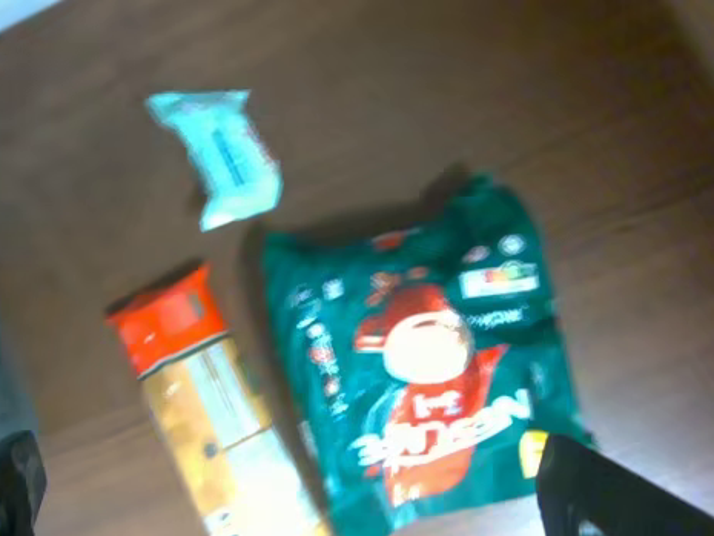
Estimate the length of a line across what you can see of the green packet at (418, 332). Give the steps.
True size ≈ 20.0 cm
Edge pixels: (391, 233), (468, 507)
Size in pixels = √((468 − 391)² + (507 − 233)²) = 285 px
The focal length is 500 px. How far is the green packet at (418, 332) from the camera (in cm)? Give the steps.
Depth = focal length × true size ÷ size in pixels = 500 × 20.0 ÷ 285 = 35.1 cm
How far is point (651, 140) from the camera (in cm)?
39.7
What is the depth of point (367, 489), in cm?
34.8
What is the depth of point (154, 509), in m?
0.41
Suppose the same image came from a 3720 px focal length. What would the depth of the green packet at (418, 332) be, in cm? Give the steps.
Depth = focal length × true size ÷ size in pixels = 3720 × 20.0 ÷ 285 = 261.1 cm
